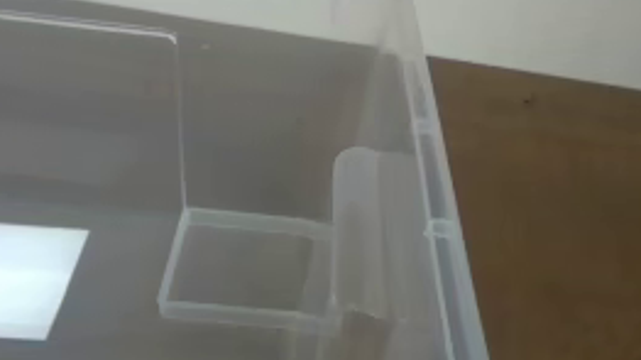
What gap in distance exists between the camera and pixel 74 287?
354 millimetres

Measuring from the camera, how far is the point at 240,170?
393 mm

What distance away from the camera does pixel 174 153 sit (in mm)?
389

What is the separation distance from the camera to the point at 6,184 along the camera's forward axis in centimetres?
39.9

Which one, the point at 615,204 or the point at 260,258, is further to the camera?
the point at 615,204

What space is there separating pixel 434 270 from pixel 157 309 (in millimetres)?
201

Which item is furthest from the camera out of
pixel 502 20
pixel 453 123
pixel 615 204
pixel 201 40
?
pixel 502 20

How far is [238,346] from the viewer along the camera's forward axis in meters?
0.34

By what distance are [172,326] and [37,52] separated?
0.451ft

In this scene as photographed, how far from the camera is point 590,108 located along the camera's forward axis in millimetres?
581

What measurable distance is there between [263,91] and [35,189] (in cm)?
12.6

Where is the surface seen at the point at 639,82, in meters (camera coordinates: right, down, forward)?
(0.259, -0.079, 0.624)

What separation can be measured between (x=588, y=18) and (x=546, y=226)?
236mm

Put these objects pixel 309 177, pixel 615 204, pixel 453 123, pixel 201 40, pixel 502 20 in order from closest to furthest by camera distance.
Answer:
pixel 201 40, pixel 309 177, pixel 615 204, pixel 453 123, pixel 502 20

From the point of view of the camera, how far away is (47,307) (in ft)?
1.12

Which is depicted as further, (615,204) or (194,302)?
(615,204)

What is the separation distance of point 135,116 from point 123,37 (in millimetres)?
40

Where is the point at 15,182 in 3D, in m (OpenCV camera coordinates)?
(-0.149, 0.001, 0.399)

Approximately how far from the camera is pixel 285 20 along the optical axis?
345 millimetres

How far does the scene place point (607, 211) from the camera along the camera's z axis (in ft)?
1.51

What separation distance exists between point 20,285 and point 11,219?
1.91 inches

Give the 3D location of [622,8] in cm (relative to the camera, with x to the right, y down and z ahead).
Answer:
(23.4, -13.3, 59.4)

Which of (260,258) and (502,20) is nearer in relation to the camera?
(260,258)
